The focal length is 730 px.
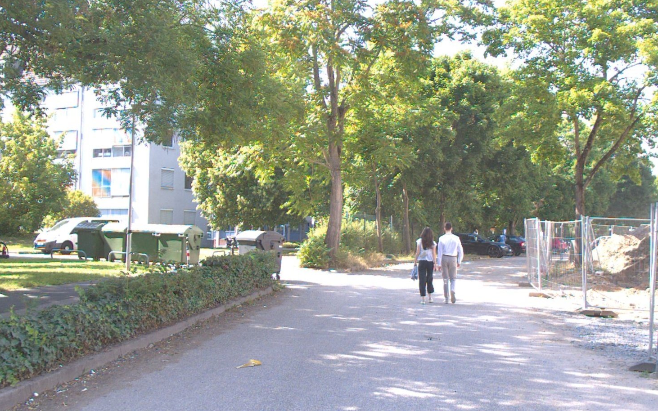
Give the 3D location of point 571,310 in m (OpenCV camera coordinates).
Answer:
(5.21, 2.16, 15.63)

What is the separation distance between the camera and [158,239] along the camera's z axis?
24.4 meters

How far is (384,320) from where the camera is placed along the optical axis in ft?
42.0

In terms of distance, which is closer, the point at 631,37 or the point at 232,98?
the point at 232,98

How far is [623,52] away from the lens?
24.1 meters

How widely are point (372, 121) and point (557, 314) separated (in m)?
17.2

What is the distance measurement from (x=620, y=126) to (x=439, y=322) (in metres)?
16.2

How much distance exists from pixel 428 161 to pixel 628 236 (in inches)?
398

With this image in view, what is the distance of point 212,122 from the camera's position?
1215 centimetres

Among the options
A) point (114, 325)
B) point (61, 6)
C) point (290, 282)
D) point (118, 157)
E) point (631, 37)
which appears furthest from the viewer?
point (118, 157)

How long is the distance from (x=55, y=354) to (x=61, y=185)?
1620 inches

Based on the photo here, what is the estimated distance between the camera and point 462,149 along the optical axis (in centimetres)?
3775

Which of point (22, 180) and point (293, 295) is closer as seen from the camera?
point (293, 295)

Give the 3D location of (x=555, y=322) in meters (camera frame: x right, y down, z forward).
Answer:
(4.31, 2.12, 13.82)

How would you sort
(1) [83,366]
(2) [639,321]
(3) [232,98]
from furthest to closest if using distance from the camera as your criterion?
(2) [639,321] → (3) [232,98] → (1) [83,366]

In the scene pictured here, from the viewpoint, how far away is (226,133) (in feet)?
41.0

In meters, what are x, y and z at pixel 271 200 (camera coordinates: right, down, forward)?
(-3.27, -0.26, 41.32)

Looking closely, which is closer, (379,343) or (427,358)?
(427,358)

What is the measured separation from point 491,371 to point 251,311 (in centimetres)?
580

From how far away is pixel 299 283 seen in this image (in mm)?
20561

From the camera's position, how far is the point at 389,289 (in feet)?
63.8

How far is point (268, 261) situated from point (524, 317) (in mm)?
6358

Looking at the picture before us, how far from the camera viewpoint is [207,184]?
4487 centimetres
